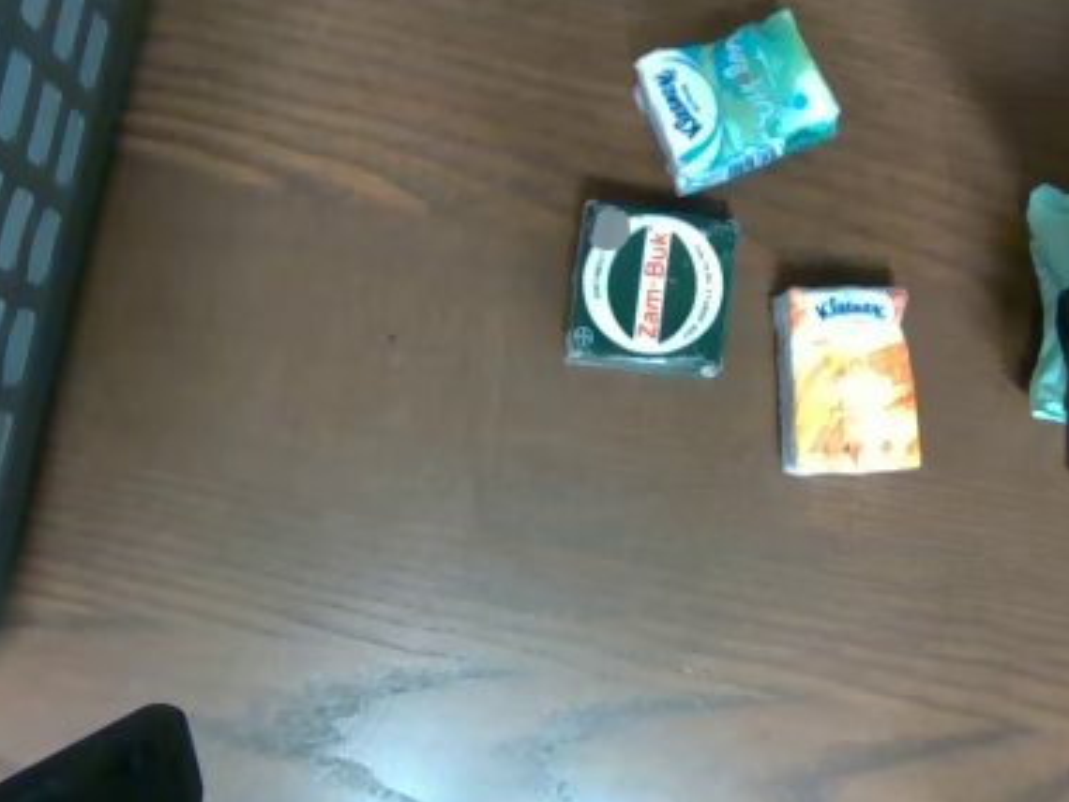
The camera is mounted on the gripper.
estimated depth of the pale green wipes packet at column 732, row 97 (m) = 0.357
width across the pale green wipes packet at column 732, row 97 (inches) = 2.7
